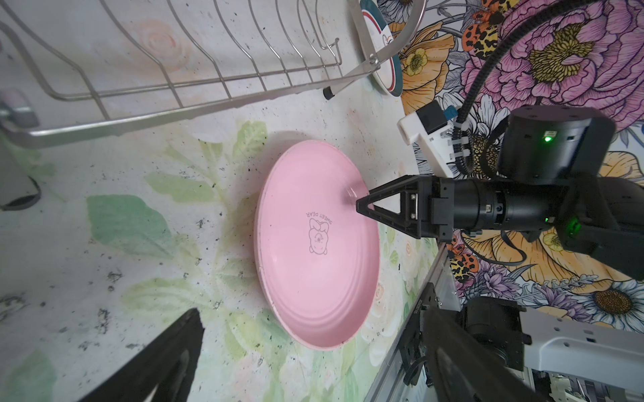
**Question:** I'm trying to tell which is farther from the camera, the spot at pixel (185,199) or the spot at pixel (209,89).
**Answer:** the spot at pixel (209,89)

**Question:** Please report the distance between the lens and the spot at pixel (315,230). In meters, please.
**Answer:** 0.255m

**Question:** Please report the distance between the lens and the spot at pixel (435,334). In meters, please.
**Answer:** 0.090m

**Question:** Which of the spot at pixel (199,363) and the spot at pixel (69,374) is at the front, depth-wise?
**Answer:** the spot at pixel (69,374)

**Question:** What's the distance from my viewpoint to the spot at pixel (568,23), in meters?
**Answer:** 0.457m

